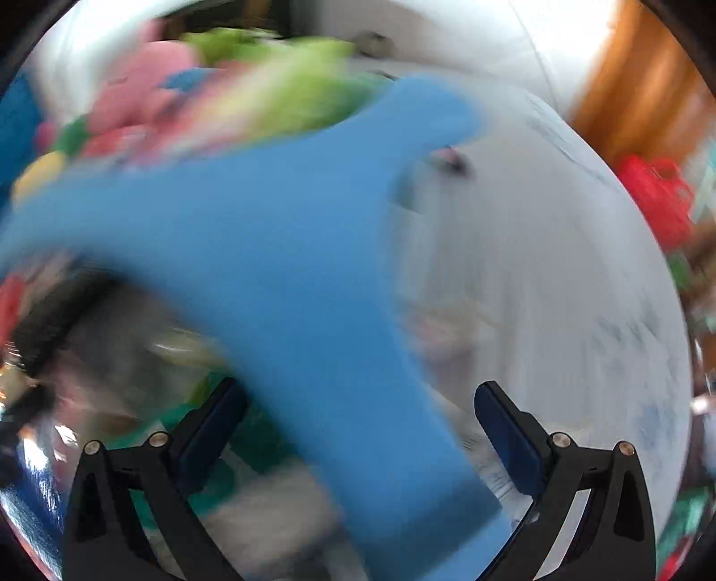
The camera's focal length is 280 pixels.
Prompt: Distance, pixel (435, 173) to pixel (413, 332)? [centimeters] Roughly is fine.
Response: 16 cm.

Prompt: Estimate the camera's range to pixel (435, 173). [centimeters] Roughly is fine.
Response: 23 cm.

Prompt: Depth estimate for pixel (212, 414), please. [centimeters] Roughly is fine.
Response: 8 cm.

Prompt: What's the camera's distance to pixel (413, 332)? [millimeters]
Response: 163 mm.

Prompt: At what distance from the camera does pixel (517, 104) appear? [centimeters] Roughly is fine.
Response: 33 cm.

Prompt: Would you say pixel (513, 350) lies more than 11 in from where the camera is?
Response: No.

